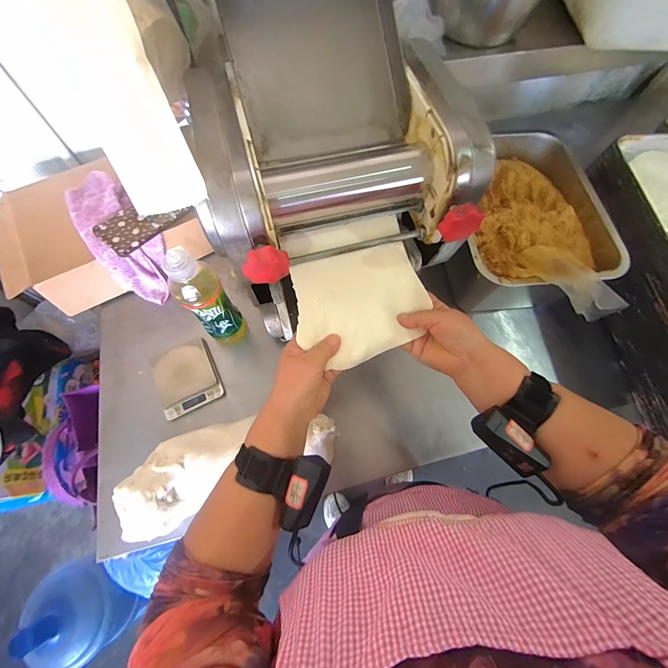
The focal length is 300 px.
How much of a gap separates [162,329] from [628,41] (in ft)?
2.997

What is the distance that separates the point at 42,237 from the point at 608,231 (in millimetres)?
1036

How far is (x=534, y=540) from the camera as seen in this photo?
9.24 inches

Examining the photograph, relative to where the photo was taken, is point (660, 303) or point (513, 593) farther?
point (660, 303)

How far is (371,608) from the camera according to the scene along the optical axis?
0.684 ft

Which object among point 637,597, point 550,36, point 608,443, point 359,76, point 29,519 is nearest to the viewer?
point 637,597

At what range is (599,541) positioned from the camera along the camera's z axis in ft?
0.743

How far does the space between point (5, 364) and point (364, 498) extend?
109.9 centimetres

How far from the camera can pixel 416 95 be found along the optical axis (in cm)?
31.9

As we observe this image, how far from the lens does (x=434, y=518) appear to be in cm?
26.6

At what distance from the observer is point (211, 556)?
275mm

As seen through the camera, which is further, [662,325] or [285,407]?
[662,325]

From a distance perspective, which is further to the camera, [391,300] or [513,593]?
[391,300]

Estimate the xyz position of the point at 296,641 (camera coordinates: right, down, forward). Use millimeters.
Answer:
(-24, 201, 198)

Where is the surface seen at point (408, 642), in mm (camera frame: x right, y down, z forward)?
(43, 180, 178)

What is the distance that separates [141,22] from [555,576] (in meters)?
0.578

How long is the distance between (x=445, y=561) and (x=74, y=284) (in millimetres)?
723

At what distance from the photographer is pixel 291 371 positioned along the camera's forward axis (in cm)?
33.6

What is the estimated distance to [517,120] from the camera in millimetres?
884

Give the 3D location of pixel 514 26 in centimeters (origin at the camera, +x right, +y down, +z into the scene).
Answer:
(27.3, -46.4, 45.9)

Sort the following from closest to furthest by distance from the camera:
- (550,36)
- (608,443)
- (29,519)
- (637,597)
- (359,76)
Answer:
1. (637,597)
2. (608,443)
3. (359,76)
4. (550,36)
5. (29,519)

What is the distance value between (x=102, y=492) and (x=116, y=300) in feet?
1.172

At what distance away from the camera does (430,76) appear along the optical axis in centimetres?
32.6
